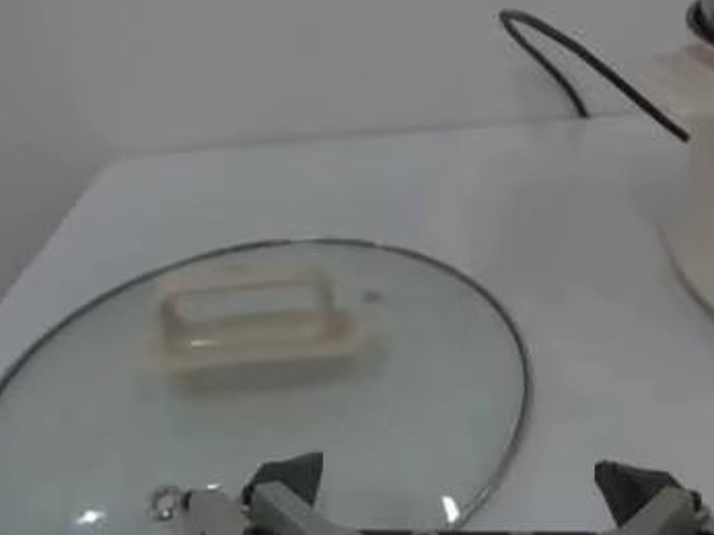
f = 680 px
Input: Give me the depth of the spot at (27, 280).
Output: 0.482 metres
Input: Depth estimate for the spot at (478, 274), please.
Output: 0.431 metres
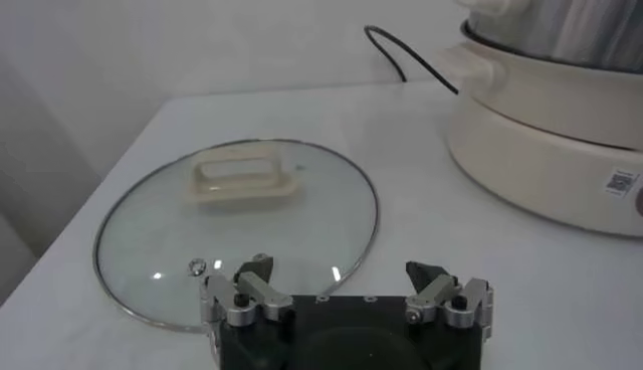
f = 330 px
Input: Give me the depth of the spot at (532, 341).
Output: 0.227 metres
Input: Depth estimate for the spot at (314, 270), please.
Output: 0.279 metres
